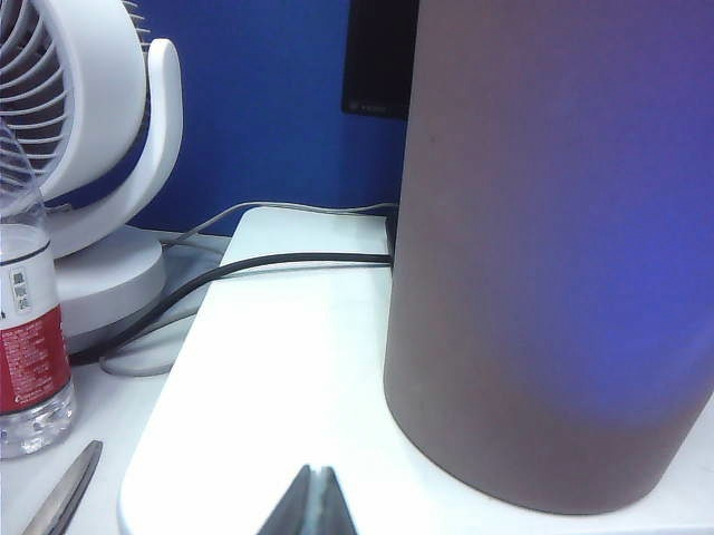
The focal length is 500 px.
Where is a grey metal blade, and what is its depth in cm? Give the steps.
Position in the image: (61, 490)
Edges: (56, 484), (80, 501)
Size in pixels = √((80 − 56)² + (501 − 484)²) = 29 px
Actual size ≈ 1.7 cm
Distance = focal length × actual size / size in pixels = 500 × 1.7 / 29 = 29.3 cm
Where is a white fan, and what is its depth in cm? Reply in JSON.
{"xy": [79, 112], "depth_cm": 32.6}
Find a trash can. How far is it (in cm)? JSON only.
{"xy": [558, 258], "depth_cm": 18.9}
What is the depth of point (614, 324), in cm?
20.2
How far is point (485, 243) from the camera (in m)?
0.196
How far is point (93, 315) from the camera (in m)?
0.377
